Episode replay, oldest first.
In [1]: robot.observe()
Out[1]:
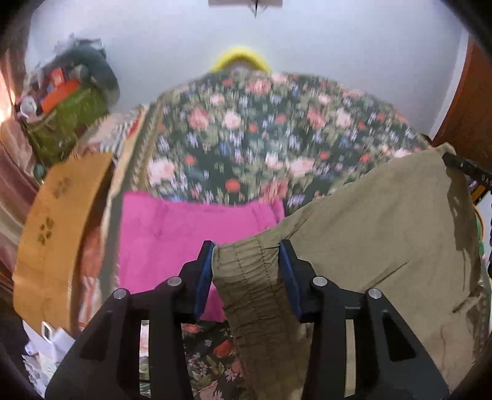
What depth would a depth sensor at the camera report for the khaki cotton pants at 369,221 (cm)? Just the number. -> 14.0
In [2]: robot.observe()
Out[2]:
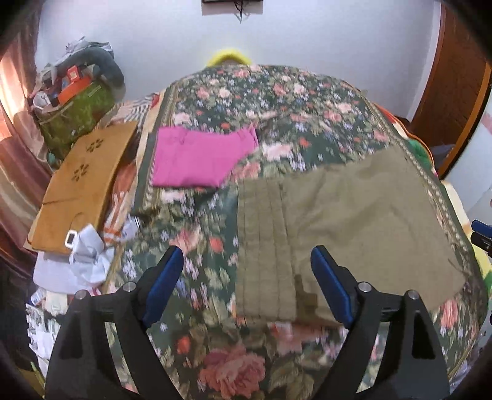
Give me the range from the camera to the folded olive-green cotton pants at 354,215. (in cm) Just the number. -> 19.5
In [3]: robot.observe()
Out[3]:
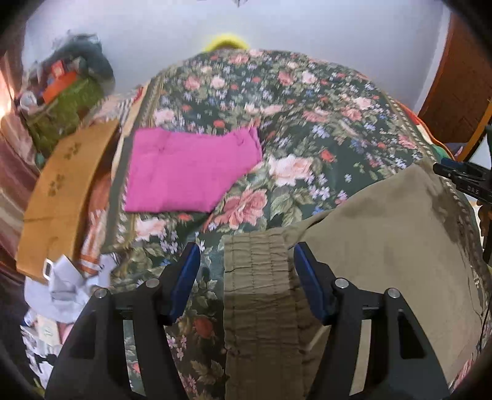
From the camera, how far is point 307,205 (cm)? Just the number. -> 20.5
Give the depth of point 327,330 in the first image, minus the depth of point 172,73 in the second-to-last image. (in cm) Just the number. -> -110.6
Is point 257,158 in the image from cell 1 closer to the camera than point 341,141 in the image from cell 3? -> no
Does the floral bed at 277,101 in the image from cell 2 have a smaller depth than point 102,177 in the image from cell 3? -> no
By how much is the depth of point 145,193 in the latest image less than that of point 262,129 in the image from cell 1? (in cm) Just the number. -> 9.9
